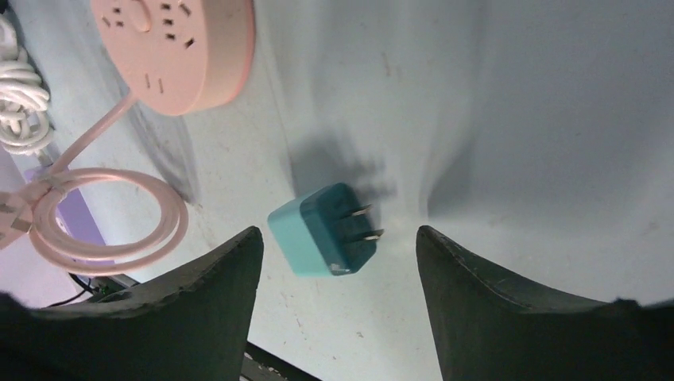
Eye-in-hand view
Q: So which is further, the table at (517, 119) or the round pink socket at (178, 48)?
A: Depth comparison of the table at (517, 119) and the round pink socket at (178, 48): the farther is the round pink socket.
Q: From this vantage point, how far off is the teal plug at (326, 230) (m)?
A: In camera coordinates, the teal plug at (326, 230) has a depth of 0.160 m.
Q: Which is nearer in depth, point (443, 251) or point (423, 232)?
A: In the depth comparison of point (443, 251) and point (423, 232), the closer one is point (443, 251).
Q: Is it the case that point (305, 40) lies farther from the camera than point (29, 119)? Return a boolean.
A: False
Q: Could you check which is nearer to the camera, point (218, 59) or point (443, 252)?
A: Of point (218, 59) and point (443, 252), the lower depth value goes to point (443, 252).
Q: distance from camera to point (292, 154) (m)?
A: In this image, the depth of point (292, 154) is roughly 0.187 m.
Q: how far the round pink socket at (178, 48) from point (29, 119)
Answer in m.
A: The distance of the round pink socket at (178, 48) from point (29, 119) is about 0.340 m.
